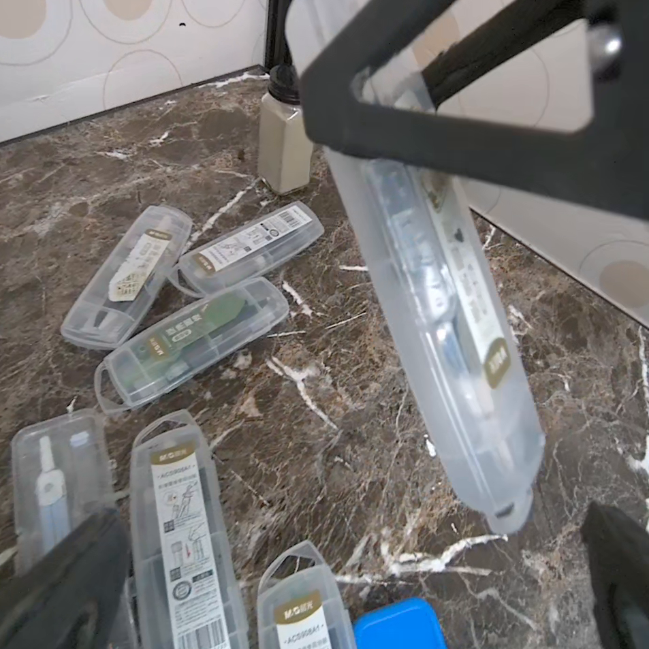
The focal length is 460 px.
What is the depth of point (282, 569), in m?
0.26
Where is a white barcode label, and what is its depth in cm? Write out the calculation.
Location: (289, 219)
Edge pixels: (199, 264), (305, 212)
Size in pixels = √((305 − 199)² + (264 − 212)²) = 118 px
True size ≈ 10.5 cm
Distance from the camera = focal length × true size ÷ size in pixels = 460 × 10.5 ÷ 118 = 40.9 cm
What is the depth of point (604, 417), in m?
0.37
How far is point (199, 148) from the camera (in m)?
0.48
